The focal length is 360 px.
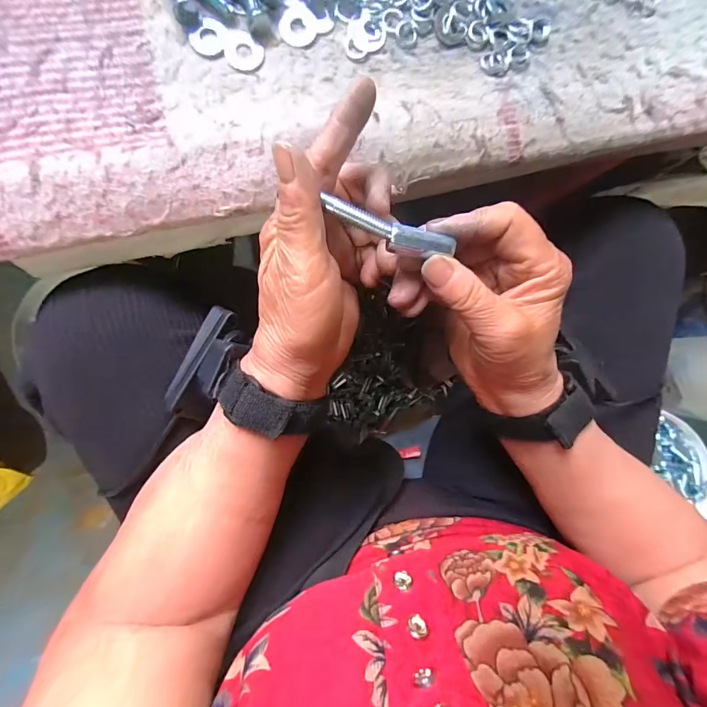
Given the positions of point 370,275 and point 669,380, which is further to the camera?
point 669,380

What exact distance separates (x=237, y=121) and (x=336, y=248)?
0.09 meters

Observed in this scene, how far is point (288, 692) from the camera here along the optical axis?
184 millimetres

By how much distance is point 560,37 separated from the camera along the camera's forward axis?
0.24 m

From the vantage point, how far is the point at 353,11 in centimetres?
21.4

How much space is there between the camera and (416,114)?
0.21 meters

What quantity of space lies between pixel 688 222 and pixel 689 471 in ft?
1.60

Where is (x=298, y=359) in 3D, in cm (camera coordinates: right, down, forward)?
(-2.9, 0.3, 19.0)

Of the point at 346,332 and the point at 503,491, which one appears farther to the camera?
the point at 503,491

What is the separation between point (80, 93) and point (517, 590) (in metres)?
0.36

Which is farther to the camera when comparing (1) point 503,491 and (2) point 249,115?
(1) point 503,491

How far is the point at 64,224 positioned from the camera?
0.19 meters

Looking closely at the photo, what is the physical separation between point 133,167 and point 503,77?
22.9cm

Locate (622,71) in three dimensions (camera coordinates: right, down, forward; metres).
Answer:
(0.178, -0.187, 0.238)

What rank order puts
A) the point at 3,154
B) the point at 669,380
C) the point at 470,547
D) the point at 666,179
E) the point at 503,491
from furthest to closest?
the point at 669,380
the point at 666,179
the point at 503,491
the point at 470,547
the point at 3,154

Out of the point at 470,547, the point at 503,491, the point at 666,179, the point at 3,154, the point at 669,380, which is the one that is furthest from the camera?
the point at 669,380

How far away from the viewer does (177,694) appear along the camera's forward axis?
19.1 centimetres

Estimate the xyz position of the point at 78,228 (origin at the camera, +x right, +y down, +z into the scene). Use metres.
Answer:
(-0.149, -0.068, 0.196)

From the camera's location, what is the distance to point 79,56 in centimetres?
19.2

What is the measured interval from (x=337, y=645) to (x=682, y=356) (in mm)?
731

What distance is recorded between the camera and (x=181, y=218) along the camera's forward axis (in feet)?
0.68

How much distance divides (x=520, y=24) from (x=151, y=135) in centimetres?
23.7

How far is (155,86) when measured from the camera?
0.20 metres
